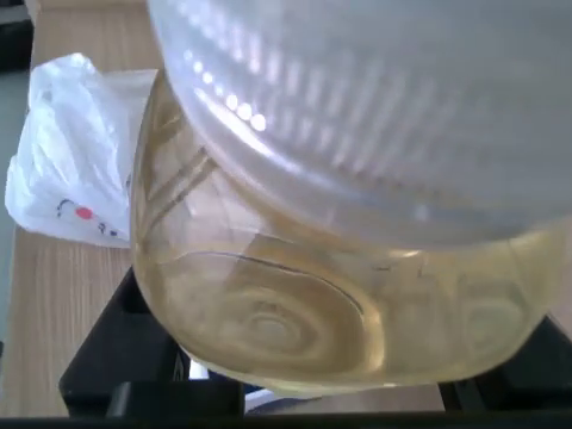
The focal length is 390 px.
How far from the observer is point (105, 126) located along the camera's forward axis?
13.51 inches

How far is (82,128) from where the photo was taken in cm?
33.4

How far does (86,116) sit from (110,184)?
0.068m

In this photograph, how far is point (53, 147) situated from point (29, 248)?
9.4 cm

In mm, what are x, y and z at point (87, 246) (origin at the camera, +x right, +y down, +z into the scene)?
(-183, 29, 346)

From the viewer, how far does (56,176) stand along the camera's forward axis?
327mm

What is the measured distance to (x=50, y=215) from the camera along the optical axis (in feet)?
1.104

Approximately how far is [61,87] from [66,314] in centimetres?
20.4

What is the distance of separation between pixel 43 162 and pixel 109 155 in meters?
0.058

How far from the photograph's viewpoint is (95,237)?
1.128 feet

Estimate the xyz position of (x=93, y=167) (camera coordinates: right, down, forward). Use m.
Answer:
(-0.169, -0.042, 0.331)

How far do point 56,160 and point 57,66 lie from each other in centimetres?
10.5

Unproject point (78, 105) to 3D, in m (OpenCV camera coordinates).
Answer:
(-0.187, -0.098, 0.335)

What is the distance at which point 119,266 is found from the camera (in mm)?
339

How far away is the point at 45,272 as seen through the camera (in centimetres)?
32.3

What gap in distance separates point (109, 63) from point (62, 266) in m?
0.328

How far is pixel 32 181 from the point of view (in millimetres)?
327

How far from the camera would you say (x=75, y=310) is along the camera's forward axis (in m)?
0.308
